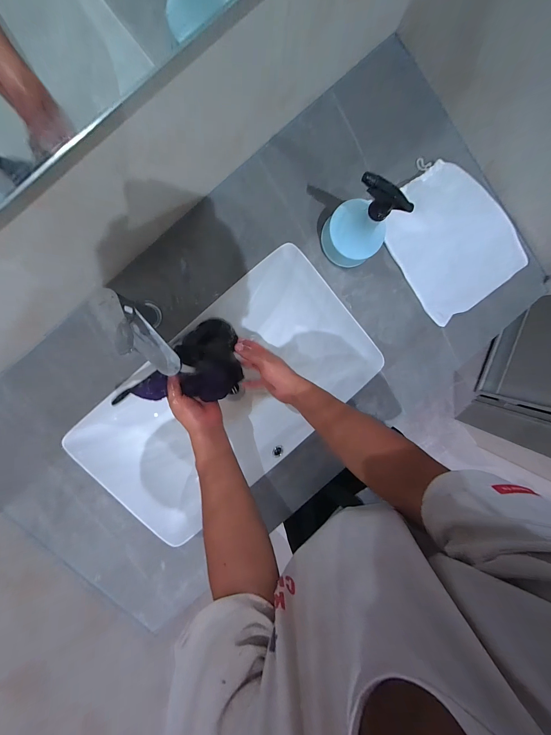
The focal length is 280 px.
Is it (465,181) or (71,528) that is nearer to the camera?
(465,181)

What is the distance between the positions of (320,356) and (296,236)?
0.895 ft

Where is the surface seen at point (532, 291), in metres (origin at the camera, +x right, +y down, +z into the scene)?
(0.543, -0.161, 0.586)

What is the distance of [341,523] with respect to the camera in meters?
0.432

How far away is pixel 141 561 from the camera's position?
0.583 m

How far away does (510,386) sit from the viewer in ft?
4.138

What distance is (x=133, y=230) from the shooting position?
444mm

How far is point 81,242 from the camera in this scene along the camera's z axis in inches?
15.32

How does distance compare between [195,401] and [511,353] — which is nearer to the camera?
[195,401]

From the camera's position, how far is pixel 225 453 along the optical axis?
1.559 ft

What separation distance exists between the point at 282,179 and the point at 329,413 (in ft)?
1.436

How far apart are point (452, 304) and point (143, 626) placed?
0.928 metres

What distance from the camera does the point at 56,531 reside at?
0.552m

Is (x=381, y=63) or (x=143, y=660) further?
(x=143, y=660)

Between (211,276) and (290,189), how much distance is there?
0.221 m

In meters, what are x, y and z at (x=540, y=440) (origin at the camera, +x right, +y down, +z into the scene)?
(1.051, 0.290, 1.099)

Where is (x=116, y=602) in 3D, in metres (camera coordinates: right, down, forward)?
(-0.329, 0.486, 0.572)

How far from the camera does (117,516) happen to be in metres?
0.573

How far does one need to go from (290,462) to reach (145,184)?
53.6 centimetres

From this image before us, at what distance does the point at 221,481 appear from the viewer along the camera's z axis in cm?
44.4

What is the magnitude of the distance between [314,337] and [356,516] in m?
0.387
